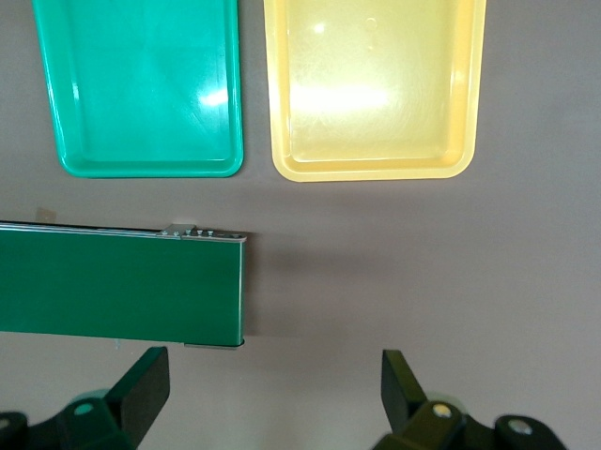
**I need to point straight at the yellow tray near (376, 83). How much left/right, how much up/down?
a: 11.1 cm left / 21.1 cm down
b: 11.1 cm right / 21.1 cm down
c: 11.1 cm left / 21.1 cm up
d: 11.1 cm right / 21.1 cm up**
d

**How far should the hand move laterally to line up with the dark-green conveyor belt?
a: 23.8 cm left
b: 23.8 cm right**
a

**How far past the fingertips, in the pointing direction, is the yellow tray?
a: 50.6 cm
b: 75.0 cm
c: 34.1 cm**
c

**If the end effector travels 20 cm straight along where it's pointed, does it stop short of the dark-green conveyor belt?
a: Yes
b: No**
a

